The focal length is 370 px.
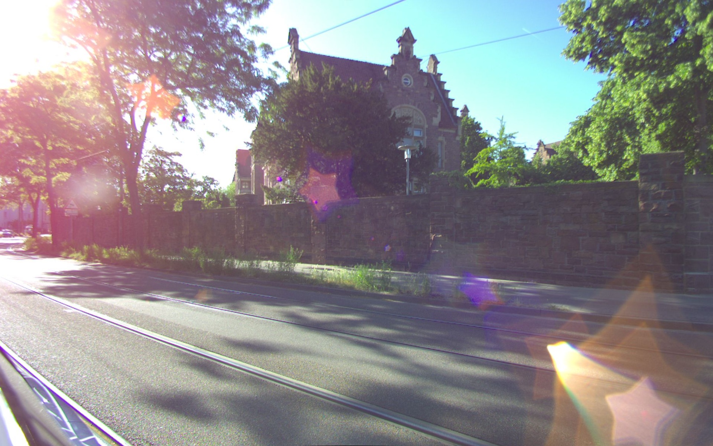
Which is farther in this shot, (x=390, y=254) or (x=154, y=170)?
(x=154, y=170)

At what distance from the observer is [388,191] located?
2074 centimetres

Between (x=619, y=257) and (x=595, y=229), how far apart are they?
72 centimetres

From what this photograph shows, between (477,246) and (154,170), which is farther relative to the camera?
(154,170)

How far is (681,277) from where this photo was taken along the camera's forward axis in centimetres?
726

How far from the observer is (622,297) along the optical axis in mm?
7087

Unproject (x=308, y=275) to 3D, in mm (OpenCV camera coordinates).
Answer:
(-1192, 1443, 10287)

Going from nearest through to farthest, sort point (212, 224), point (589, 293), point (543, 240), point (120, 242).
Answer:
point (589, 293) → point (543, 240) → point (212, 224) → point (120, 242)

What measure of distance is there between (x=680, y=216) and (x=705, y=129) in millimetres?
9893

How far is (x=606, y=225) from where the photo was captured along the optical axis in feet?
26.7

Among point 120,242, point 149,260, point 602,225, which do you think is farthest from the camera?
point 120,242

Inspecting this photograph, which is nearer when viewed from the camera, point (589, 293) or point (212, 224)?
point (589, 293)

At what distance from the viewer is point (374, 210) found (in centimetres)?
1197

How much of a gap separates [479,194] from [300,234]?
6.97 metres

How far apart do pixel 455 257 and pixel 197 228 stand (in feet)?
44.9

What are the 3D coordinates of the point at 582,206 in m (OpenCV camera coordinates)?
(5.27, -0.34, 8.41)

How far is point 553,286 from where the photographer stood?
8.35 metres

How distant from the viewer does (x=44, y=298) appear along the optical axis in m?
7.99

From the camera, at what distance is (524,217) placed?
918cm

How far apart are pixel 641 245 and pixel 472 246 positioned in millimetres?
3597

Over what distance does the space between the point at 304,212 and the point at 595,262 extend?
9.26 m

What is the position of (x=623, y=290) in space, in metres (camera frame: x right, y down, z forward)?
(5.72, 1.39, 7.79)

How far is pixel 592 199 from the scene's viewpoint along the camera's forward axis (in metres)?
8.31
